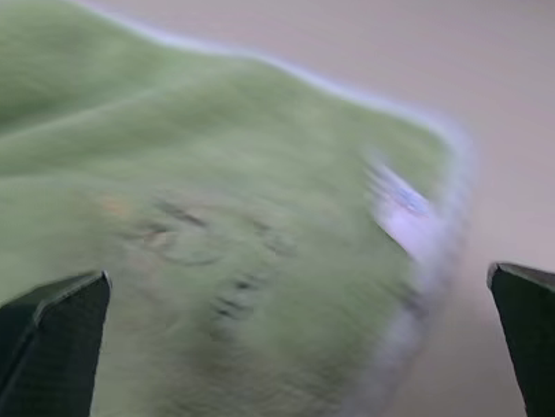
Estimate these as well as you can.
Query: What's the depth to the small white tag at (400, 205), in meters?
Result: 0.182
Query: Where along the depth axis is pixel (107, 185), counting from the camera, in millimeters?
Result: 176
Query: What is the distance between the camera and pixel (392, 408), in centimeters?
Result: 13.0
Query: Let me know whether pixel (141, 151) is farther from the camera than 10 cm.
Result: Yes
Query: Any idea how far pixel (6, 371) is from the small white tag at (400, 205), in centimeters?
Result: 14.4
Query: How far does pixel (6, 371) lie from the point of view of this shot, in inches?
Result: 2.3
